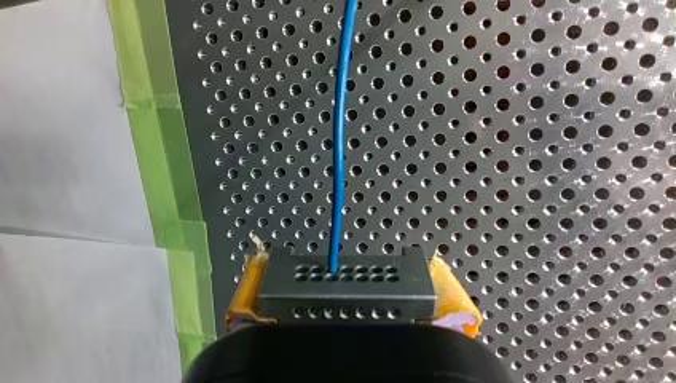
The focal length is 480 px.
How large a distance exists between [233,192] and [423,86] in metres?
0.167

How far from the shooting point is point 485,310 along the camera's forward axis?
1.156ft

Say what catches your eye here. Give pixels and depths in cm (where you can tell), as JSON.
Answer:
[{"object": "perforated table", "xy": [517, 160], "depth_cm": 31.7}, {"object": "blue cable", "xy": [341, 136]}, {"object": "dark connector", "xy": [346, 276]}]

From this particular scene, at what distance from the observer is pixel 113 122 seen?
0.393 metres

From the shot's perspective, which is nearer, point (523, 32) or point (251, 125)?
point (523, 32)

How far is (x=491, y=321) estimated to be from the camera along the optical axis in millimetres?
353

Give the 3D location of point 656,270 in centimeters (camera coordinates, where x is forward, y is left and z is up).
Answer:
(31.3, -20.5, -4.3)

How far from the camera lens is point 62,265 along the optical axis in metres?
0.458

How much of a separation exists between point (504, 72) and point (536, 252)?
125mm

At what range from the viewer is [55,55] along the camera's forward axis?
39.0cm

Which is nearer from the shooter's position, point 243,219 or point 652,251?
point 652,251

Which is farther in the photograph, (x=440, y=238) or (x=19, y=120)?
(x=19, y=120)

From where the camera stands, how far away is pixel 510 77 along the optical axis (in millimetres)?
303

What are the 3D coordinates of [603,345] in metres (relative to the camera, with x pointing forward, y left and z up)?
(0.337, -0.184, -0.098)

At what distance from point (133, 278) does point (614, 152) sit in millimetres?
396

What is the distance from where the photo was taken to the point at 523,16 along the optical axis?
0.293 m

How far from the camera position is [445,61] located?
31.1 cm

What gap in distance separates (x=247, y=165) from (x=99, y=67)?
0.143 meters
